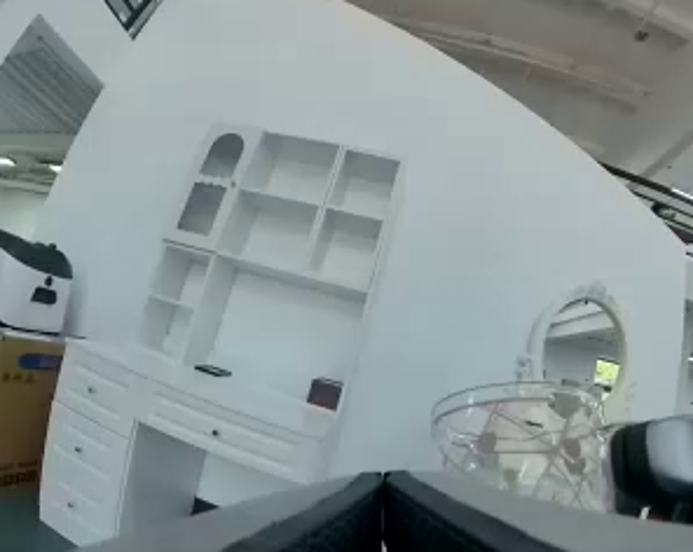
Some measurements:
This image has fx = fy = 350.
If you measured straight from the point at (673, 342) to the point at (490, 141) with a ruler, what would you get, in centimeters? 151 cm
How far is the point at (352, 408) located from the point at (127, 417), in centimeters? 91 cm
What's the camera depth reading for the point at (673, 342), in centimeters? 146 cm
